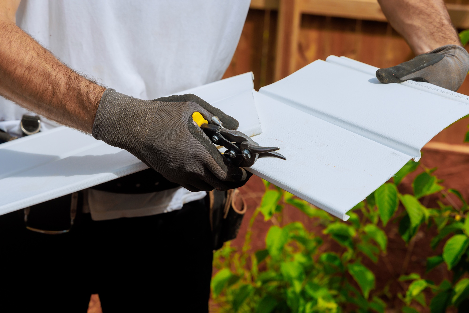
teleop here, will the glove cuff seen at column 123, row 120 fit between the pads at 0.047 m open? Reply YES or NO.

NO

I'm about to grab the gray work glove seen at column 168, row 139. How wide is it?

Roughly 0.098 m

